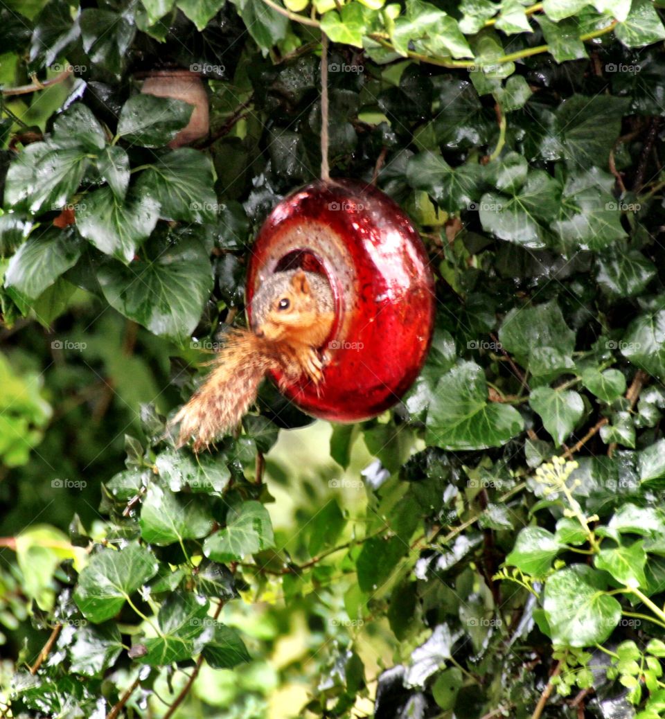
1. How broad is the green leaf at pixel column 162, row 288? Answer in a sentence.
Measured across, the green leaf at pixel column 162, row 288 comes to 7.9 cm.
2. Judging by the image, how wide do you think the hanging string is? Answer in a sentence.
The hanging string has a width of 0.4 cm.
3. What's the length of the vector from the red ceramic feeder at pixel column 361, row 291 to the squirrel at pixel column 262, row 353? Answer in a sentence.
The segment joining the red ceramic feeder at pixel column 361, row 291 and the squirrel at pixel column 262, row 353 has a length of 7.9 cm.
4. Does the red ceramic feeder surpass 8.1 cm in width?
Yes
